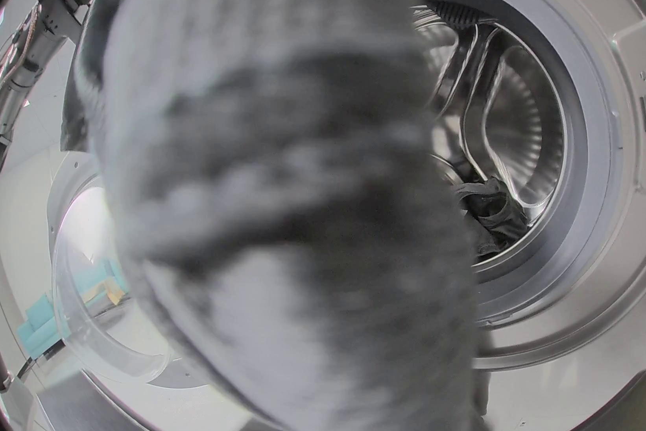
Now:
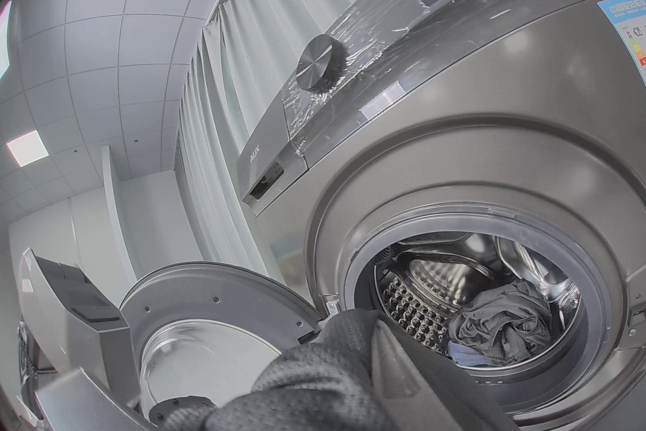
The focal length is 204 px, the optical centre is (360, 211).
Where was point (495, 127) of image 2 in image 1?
out of view
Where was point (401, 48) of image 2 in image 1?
out of view
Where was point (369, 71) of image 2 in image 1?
out of view
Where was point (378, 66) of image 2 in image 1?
out of view
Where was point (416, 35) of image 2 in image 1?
out of view
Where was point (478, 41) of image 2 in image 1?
out of view
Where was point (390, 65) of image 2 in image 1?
out of view
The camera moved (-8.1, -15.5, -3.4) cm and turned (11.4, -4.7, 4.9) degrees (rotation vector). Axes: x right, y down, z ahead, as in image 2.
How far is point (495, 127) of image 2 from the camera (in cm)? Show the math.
Same point in image 1: out of view, so can't triangulate
Estimated depth ≈ 12.5 cm
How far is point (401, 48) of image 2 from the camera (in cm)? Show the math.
Same point in image 1: out of view, so can't triangulate
Estimated depth ≈ 13.5 cm
